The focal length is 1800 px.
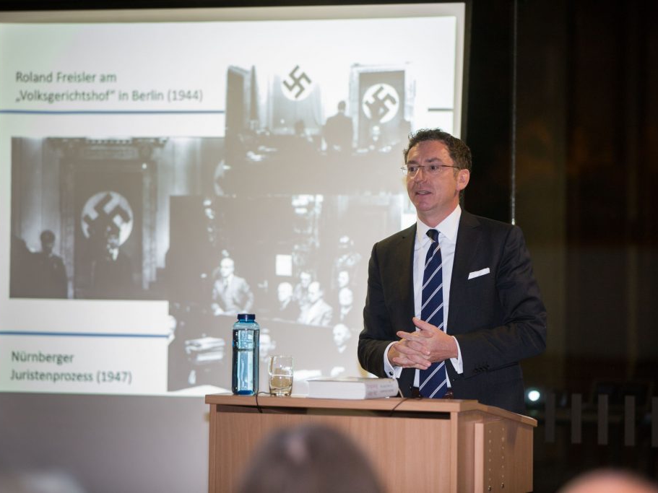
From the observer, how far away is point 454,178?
23.3ft

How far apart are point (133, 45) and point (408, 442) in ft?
17.8

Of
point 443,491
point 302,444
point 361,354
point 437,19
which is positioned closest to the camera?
point 302,444

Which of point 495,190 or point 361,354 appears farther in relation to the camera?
point 495,190

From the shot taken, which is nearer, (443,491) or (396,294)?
(443,491)

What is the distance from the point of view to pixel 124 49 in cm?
1012

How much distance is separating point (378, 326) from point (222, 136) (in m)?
3.00

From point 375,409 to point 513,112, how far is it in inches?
201

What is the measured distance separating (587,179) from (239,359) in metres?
4.58

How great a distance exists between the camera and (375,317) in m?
7.21

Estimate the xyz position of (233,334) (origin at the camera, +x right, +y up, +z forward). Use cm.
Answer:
(-31, -29, 591)

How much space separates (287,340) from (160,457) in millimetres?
997

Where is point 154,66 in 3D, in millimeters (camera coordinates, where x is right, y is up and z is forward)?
(-973, 1009, 10057)

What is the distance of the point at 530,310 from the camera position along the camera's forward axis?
6427 mm

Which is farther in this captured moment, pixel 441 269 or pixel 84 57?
pixel 84 57

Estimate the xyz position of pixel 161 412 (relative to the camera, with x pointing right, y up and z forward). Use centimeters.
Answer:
(-93, -92, 999)

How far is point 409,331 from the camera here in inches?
269

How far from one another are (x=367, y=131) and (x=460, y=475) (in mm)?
4851

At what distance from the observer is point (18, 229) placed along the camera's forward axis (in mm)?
10165

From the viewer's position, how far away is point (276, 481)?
1.93 metres

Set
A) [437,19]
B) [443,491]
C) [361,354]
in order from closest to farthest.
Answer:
[443,491]
[361,354]
[437,19]

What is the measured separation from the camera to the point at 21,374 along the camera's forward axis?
10.1m

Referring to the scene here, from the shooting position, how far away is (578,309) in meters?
10.0
